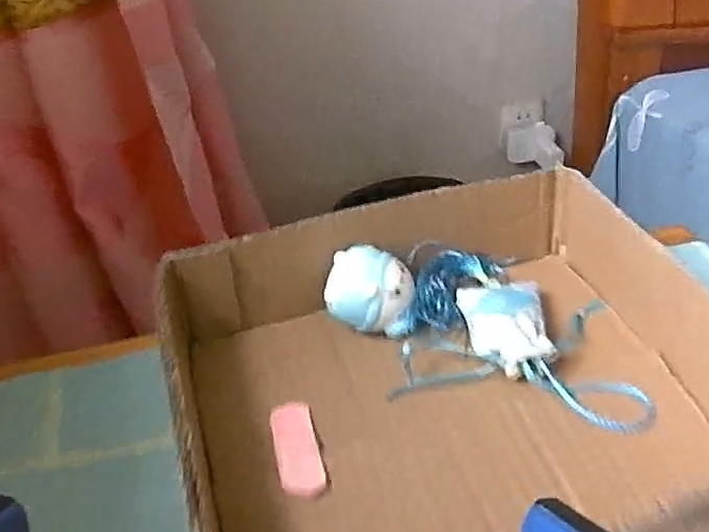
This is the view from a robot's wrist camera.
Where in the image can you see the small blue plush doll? x=373, y=290
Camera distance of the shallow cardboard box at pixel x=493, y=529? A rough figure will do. 314 millimeters
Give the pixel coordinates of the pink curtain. x=15, y=20
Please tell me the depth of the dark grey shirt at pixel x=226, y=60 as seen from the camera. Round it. I can't tell, because I don't see any dark grey shirt.
